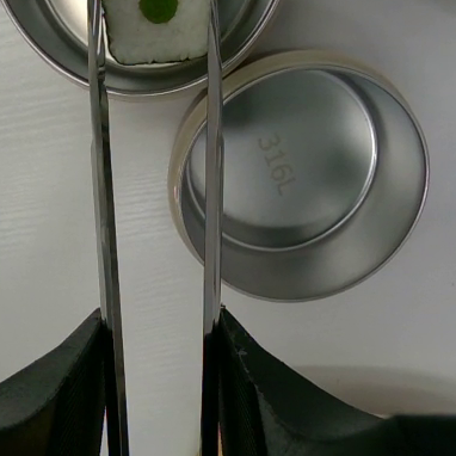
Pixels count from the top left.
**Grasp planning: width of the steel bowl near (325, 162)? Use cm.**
9.6 cm

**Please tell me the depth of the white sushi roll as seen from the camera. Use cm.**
16.8 cm

